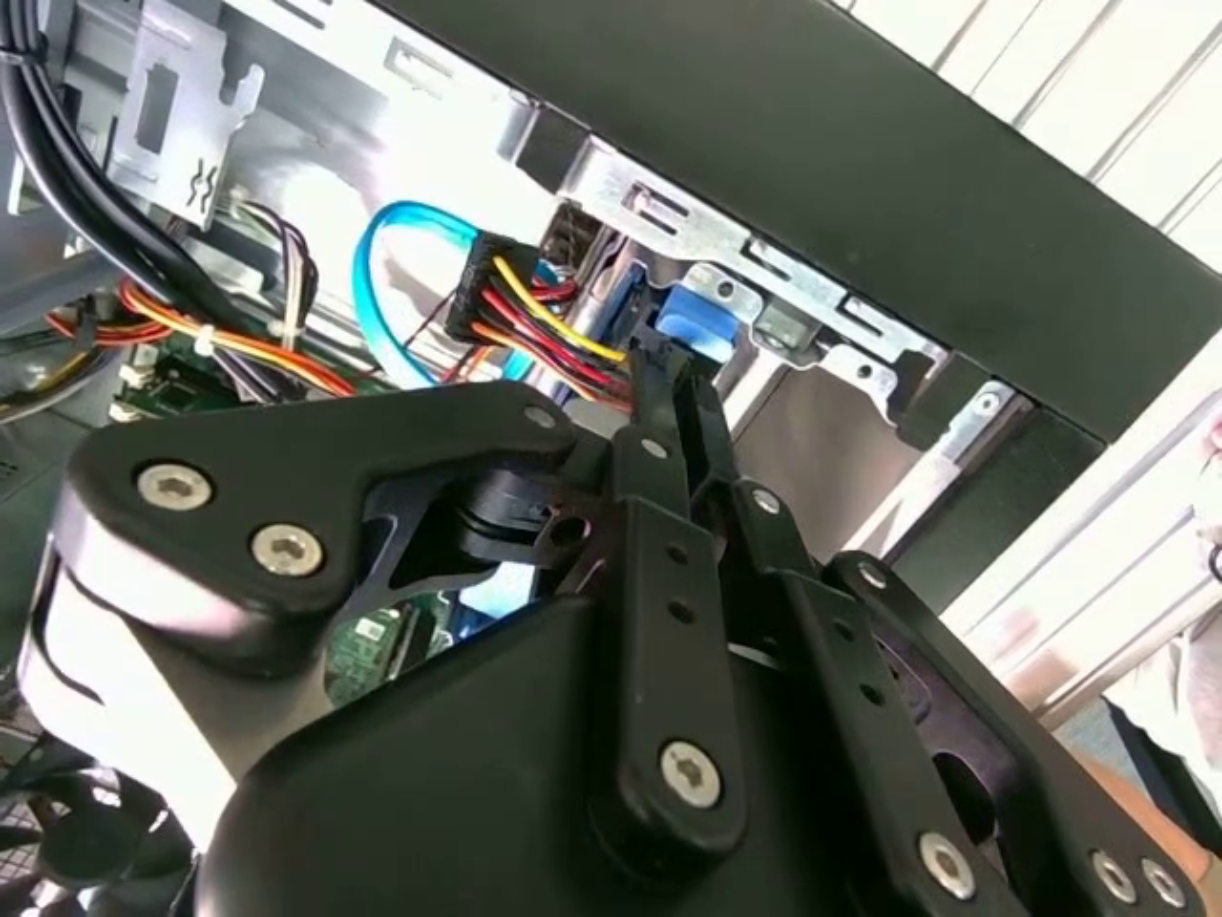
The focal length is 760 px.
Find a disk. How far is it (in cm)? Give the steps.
Pixel: (697, 316)
Endpoints: (663, 304), (735, 344)
Size in pixels = √((735 - 663)² + (344 - 304)²) = 82 px
True size ≈ 1.7 cm
Depth = focal length · true size / size in pixels = 760 · 1.7 / 82 = 15.8 cm
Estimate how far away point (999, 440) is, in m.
0.155
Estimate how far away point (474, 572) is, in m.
0.110
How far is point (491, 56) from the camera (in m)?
0.123
